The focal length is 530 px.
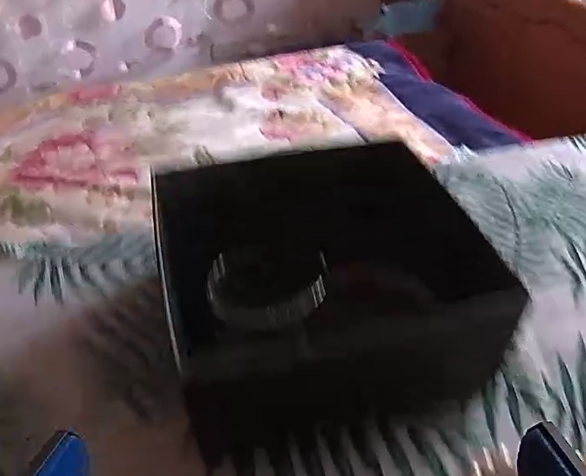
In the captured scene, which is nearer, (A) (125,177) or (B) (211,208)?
(B) (211,208)

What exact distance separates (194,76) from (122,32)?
2.535 ft

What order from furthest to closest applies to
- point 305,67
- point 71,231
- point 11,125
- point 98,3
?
point 98,3
point 305,67
point 11,125
point 71,231

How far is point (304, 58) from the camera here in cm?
140.7

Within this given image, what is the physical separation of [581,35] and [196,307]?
4.986 ft

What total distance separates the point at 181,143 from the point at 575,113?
3.771ft

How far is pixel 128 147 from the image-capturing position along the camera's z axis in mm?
1031

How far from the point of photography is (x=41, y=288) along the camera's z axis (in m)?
0.271

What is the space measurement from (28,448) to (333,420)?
12.8 cm

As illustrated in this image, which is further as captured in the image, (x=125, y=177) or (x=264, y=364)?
(x=125, y=177)

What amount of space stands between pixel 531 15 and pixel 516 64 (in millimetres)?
184

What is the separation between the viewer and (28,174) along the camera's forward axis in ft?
3.117

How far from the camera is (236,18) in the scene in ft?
6.512

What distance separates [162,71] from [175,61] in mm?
63

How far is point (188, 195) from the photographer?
0.844ft

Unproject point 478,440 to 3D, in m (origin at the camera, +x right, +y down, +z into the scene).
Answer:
(0.075, 0.081, 0.195)

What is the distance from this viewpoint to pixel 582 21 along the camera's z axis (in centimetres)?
128.5

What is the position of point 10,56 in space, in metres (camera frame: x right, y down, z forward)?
(-1.042, -0.691, 1.694)

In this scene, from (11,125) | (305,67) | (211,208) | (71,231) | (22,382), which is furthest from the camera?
(305,67)

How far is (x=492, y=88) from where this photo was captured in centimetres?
171.9

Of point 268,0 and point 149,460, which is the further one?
point 268,0

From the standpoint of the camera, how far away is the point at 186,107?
3.872ft

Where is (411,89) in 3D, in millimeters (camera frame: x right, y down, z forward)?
(288, -367, 1245)
